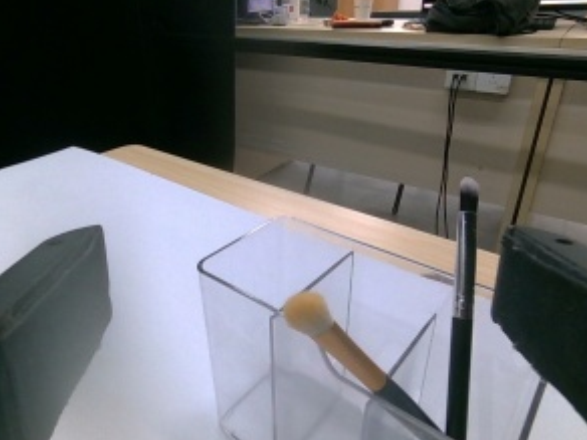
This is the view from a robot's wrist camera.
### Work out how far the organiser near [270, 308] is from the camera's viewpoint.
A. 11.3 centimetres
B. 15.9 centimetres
B. 15.9 centimetres

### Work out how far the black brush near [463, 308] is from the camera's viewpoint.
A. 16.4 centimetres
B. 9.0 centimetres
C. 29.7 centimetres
A. 16.4 centimetres

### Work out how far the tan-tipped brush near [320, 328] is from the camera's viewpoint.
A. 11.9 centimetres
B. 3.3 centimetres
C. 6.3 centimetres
A. 11.9 centimetres

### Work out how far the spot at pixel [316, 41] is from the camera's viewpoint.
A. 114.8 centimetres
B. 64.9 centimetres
A. 114.8 centimetres

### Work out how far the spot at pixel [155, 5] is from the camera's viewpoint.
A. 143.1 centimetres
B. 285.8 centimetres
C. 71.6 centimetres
A. 143.1 centimetres

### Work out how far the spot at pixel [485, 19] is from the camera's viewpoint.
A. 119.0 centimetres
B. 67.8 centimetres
A. 119.0 centimetres

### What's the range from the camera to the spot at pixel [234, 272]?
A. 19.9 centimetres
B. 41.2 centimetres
A. 19.9 centimetres

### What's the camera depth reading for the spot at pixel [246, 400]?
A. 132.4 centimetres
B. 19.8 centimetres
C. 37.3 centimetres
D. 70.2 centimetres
B. 19.8 centimetres

